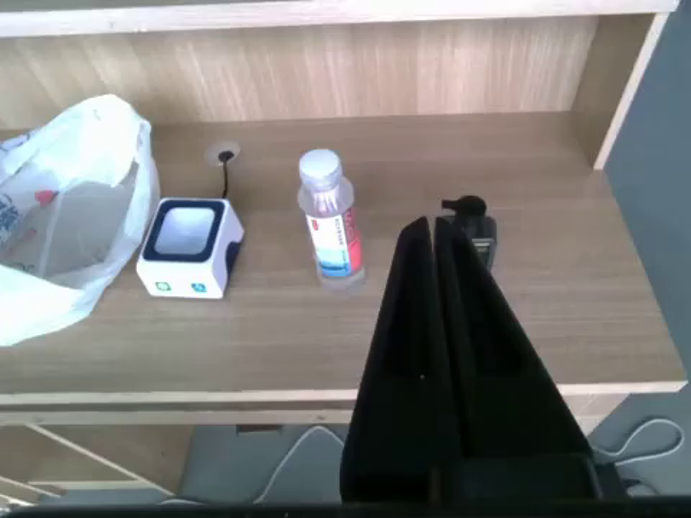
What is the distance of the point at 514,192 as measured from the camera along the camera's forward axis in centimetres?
66.9

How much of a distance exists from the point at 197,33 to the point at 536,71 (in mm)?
491

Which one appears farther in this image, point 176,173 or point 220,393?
point 176,173

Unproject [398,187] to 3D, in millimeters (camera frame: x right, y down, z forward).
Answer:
(78, -104, 688)

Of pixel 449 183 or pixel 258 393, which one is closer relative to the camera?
pixel 258 393

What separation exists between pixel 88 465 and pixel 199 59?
932 millimetres

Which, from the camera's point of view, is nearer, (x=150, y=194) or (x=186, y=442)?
(x=150, y=194)

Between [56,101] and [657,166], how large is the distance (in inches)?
66.84

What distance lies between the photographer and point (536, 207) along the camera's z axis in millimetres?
651

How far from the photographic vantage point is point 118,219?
0.69 m

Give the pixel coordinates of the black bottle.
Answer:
(480,236)

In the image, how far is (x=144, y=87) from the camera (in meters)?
0.76

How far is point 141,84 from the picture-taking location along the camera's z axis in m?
0.76

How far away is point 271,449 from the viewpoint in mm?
1192

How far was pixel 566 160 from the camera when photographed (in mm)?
698

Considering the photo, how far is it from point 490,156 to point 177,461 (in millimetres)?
1007

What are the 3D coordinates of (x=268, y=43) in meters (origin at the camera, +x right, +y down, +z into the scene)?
(-0.107, -0.304, 0.678)

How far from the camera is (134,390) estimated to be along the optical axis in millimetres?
544
